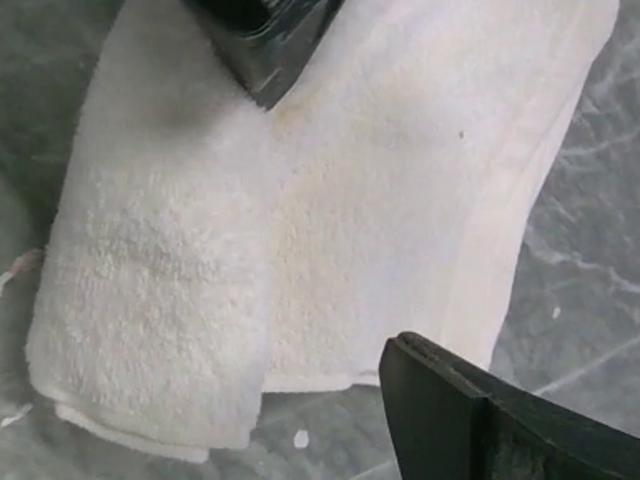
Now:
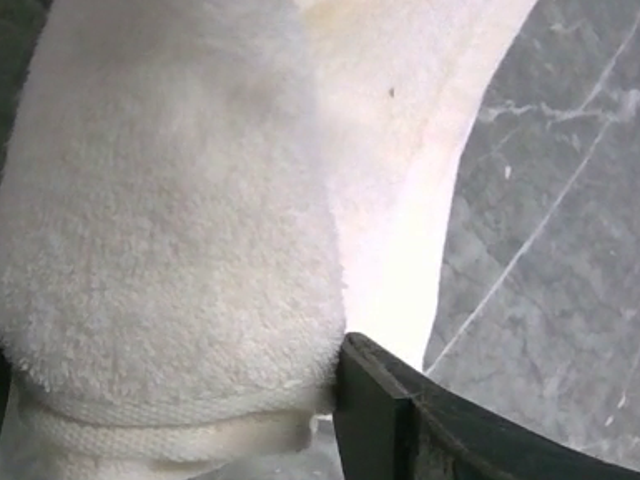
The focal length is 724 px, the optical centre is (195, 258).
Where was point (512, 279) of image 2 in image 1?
hidden
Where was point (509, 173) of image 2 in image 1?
[557, 314]
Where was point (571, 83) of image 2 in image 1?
out of view
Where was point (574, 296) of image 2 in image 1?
hidden
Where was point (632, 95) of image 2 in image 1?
out of view
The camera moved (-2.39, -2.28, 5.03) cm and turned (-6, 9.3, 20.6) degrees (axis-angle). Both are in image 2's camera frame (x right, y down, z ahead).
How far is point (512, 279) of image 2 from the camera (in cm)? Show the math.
In image 1: hidden, so can't triangulate
Estimated depth ≈ 28.7 cm
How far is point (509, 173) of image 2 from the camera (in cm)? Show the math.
In image 1: (557, 314)
Lens distortion: small
With the camera's turn undone = (557, 314) rotated by (6, -9.3, -20.6) degrees = (408, 135)
Shift in x = 408 - 509 = -101 px
Pixels from centre = 408 - 195 = 213 px
Depth = (focal length * move right - pixels from centre * move ahead) / shift = (724 * (-2.39) - 213 * 5.03) / (-101) = (-1730.36 - 1071.39) / (-101) = -2801.75 / (-101) = 27.7 cm
